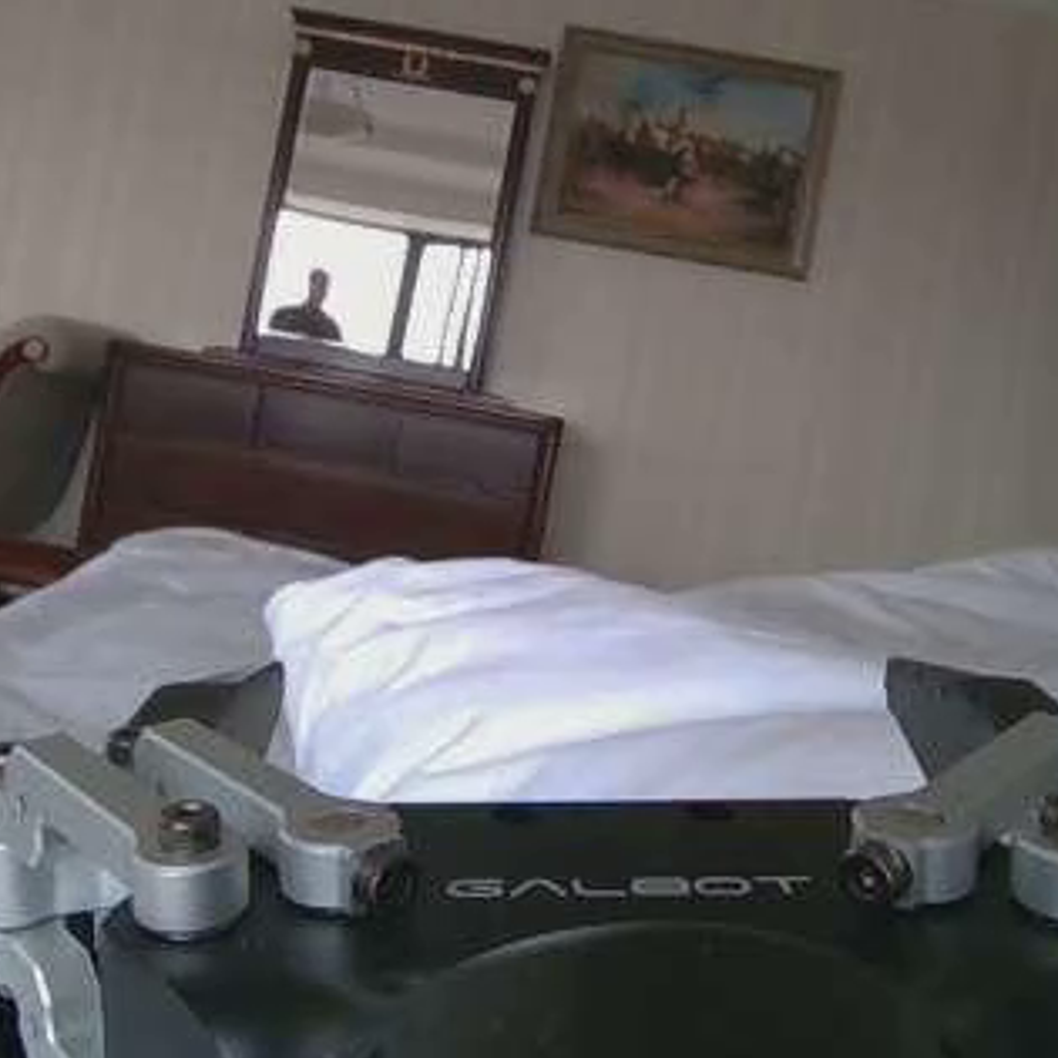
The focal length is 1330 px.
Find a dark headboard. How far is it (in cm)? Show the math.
Pixel: (350, 468)
Edge pixels: (103, 443), (546, 498)
Size in the image = √((546 - 103)² + (498 - 443)²) = 446 px
Real size ≈ 112.1 cm
Depth = focal length · real size / size in the image = 1330 · 112.1 / 446 = 334.3 cm
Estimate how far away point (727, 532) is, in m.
3.784
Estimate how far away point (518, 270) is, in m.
3.805
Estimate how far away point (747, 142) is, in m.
3.794
